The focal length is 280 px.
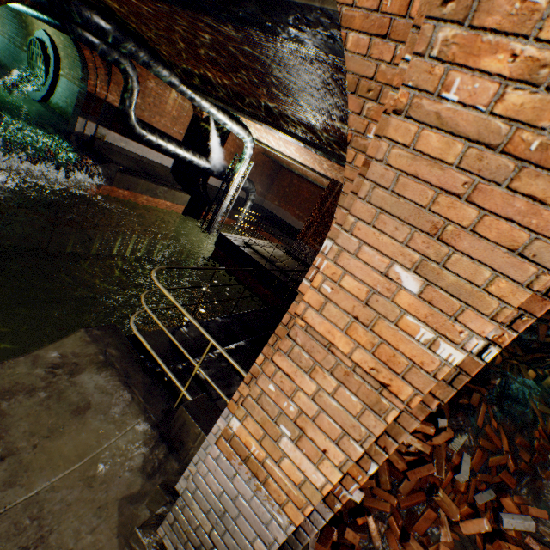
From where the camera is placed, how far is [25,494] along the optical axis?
222cm

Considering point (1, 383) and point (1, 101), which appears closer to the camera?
point (1, 383)

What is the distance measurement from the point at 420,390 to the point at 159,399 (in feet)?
9.71

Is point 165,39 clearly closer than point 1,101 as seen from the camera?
Yes

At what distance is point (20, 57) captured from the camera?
16.4 meters

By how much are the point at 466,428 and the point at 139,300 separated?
13595mm

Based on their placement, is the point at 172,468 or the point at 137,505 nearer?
the point at 137,505

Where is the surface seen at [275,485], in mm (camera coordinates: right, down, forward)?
(2, 1221, 1598)

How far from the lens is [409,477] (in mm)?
3068

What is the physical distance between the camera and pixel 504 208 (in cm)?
87

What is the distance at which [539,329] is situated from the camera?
5.02 meters

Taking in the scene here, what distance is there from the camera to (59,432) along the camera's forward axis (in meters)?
2.65

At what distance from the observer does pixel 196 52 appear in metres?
7.00

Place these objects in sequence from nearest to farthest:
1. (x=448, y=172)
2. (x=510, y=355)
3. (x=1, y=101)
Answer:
(x=448, y=172), (x=510, y=355), (x=1, y=101)

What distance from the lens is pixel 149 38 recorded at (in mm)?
8289

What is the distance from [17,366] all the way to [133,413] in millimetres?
1381

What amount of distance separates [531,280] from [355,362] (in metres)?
0.75

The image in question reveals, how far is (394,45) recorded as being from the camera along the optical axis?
4.75 feet

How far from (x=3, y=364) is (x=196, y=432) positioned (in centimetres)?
224

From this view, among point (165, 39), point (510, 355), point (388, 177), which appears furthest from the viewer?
point (165, 39)

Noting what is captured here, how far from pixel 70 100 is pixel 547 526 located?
2060cm

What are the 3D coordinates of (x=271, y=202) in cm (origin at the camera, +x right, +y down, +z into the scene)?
(-28, -664, 2516)

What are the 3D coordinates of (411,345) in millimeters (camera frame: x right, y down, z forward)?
(595, 306, 1202)
